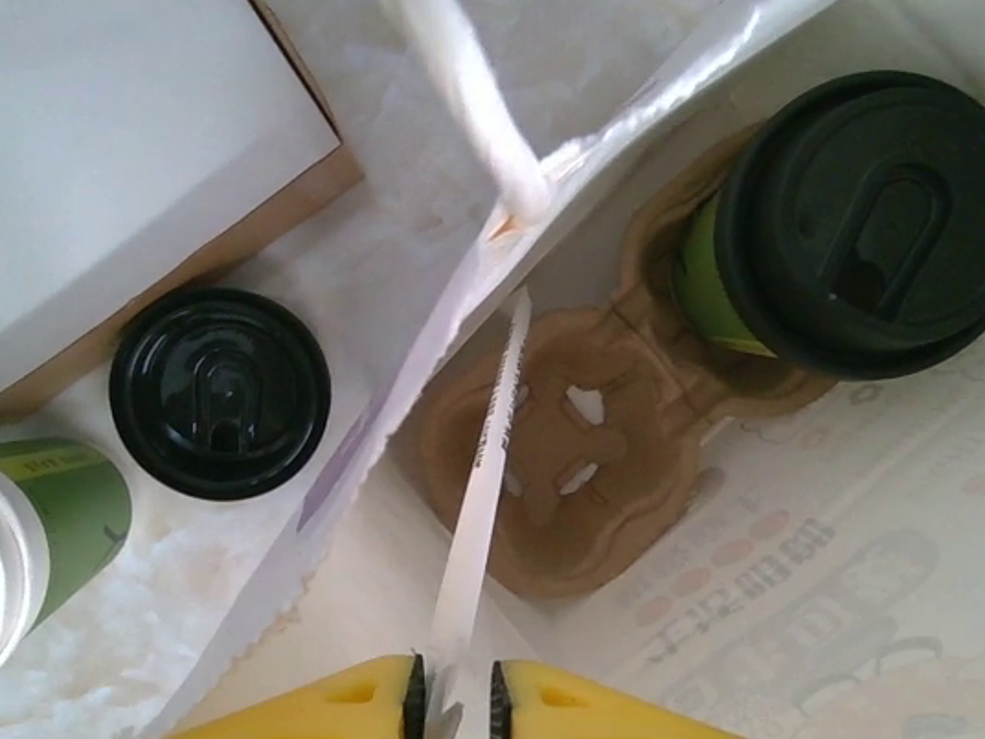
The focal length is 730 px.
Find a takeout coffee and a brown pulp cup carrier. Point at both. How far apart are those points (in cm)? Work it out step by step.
Takeout coffee: pixel (870, 223), depth: about 19.9 cm
Brown pulp cup carrier: pixel (585, 478), depth: about 33.3 cm
Gap in the image plane: about 9.7 cm
Depth gap = 33.3 - 19.9 = 13.4 cm
Straight-line distance = sqrt(gap in the image plane^2 + depth gap^2) = sqrt(9.7^2 + 13.4^2) = 16.5 cm
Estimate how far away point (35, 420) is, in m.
0.34
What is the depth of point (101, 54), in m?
0.30
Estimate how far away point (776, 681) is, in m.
0.19
